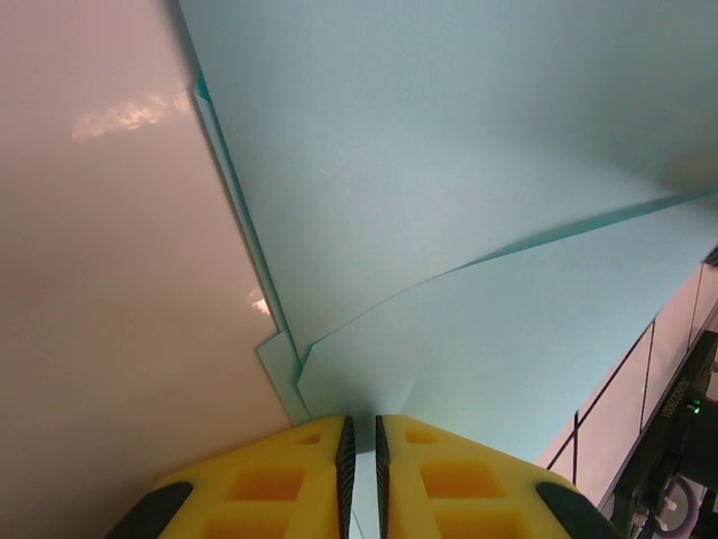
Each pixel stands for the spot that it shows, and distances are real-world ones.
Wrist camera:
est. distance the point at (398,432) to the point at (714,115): 269 mm.
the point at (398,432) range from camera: 80 mm.
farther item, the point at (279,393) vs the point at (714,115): The point at (714,115).
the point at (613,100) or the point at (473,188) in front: The point at (473,188).
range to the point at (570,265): 152 mm.
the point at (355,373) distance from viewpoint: 91 mm.
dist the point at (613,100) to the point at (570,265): 57 mm.
